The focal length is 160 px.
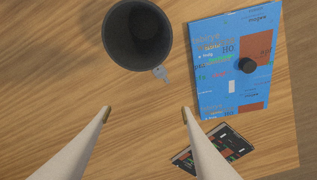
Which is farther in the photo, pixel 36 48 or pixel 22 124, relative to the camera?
pixel 22 124

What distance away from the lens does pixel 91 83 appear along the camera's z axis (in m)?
0.313

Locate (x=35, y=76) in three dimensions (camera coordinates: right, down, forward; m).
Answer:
(-0.239, -0.026, 0.304)

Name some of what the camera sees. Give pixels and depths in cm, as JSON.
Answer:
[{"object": "cap", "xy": [247, 65], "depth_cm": 26.1}, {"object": "book", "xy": [224, 55], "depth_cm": 27.0}, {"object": "cup", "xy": [136, 35], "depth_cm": 26.4}, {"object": "key", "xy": [161, 73], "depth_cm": 30.0}]

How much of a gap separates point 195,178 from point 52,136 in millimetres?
419

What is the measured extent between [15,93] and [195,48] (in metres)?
0.370

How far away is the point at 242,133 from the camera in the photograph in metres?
0.389

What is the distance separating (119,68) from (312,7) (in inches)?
44.48

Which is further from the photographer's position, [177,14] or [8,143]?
[8,143]

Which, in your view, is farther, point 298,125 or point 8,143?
point 298,125

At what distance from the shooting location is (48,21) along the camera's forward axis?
255mm

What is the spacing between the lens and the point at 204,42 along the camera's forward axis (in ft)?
0.848

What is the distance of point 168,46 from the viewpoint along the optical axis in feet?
0.570

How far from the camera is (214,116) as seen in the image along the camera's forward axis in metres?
0.338

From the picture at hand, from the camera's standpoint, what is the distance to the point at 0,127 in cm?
36.9

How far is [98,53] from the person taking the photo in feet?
0.926

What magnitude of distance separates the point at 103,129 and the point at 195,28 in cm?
30.0

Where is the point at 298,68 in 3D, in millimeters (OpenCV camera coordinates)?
(920, -141, 1023)
